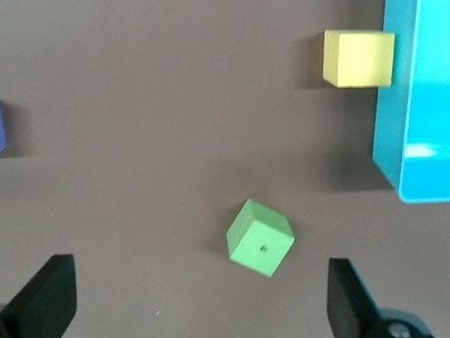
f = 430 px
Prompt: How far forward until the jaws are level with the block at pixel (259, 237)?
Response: 0.340 m

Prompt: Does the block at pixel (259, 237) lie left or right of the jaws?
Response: right

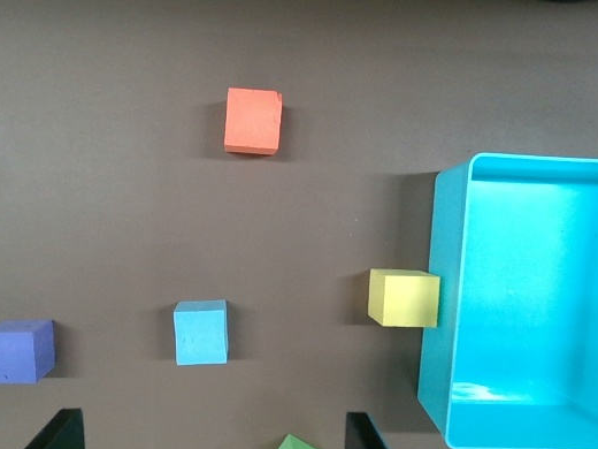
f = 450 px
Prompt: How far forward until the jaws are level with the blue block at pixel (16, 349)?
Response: 0.329 m

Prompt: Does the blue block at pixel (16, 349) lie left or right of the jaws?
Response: left

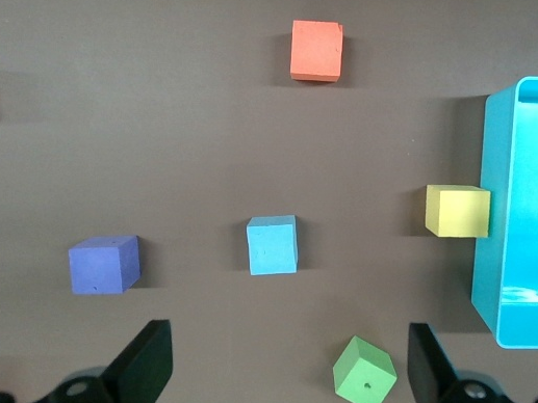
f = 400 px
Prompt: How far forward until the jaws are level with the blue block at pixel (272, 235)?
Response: 0.331 m

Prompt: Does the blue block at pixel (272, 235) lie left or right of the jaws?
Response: left

